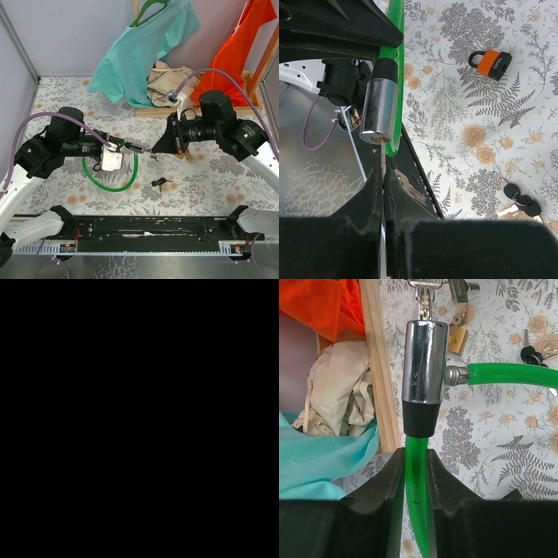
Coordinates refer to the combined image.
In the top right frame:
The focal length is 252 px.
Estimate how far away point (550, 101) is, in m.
0.389
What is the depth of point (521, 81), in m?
0.418
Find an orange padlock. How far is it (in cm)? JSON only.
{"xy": [490, 63], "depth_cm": 43.0}
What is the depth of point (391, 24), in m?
0.179
